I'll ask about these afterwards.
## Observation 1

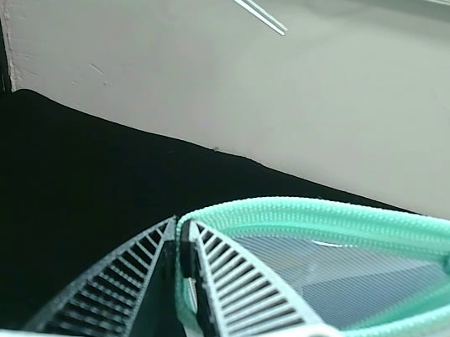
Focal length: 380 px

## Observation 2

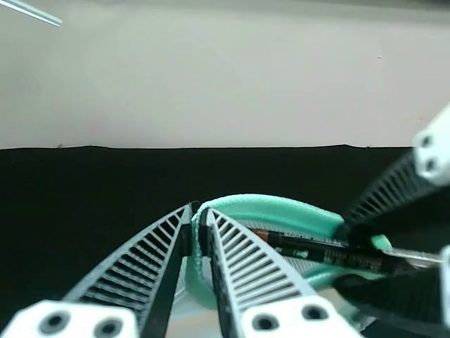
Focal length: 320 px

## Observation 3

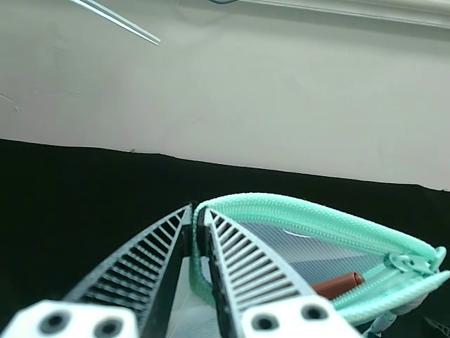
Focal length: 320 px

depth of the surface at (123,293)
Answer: 3.4 in
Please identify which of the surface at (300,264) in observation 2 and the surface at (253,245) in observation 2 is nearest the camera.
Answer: The surface at (253,245) in observation 2
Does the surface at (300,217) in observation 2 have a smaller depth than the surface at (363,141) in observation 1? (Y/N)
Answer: Y
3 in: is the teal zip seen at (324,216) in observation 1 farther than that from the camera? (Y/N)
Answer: Y
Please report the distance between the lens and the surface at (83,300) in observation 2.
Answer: 3.4 in
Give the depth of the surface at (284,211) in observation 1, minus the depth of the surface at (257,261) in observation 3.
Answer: 2.6 in
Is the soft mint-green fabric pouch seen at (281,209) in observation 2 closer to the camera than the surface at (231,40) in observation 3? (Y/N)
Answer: Y
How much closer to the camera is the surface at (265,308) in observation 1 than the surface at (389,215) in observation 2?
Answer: 2.9 in
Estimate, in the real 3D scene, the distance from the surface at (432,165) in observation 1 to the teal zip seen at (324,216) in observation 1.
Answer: 18.9 in
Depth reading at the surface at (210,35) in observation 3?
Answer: 21.1 in
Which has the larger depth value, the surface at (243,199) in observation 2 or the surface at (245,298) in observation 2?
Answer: The surface at (243,199) in observation 2
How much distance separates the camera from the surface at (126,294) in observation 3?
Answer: 3.4 in
